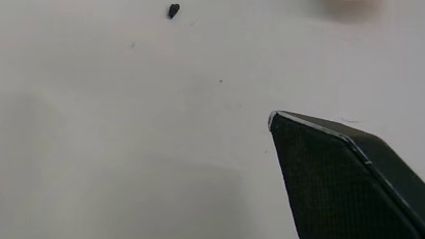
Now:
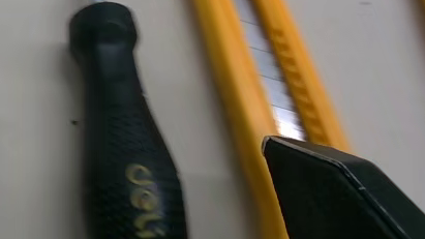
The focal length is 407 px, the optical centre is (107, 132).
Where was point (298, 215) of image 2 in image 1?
on the gripper
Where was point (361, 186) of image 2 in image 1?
on the gripper
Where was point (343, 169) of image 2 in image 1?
on the gripper
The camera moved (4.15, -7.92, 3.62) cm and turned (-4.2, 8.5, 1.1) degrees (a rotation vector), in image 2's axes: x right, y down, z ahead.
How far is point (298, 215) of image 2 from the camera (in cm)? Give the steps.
Match in image 1: it moves with the camera, so can't triangulate
Depth ~ 8.3 cm
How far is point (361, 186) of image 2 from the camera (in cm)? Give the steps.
Match in image 1: it moves with the camera, so can't triangulate
Depth ~ 6.6 cm
